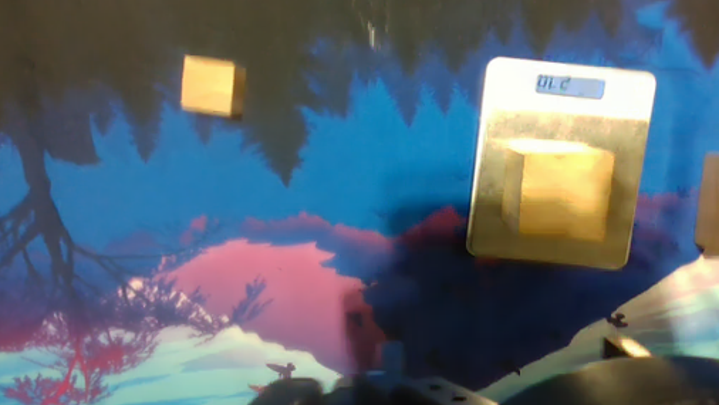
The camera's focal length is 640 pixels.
### The surface at (x=148, y=43) — depth? Tell me briefly.
41.0 centimeters, roughly.

### How far is the surface at (x=442, y=135) away from the surface at (x=453, y=7)? Tell me briefly.
8.0 centimeters or so.

### Does the surface at (x=453, y=7) fall at a range of less than 28 centimeters from the camera? (Y/N)
N

### Camera-to-surface at (x=436, y=273) range? Tell me briefly.
About 42.6 centimeters.

### From this vantage point, how far off is the surface at (x=442, y=135)? Tell me briefly.
About 41.2 centimeters from the camera.

### The surface at (x=148, y=43) from the surface at (x=654, y=277), distance? Tell me briefly.
36.1 centimeters or so.

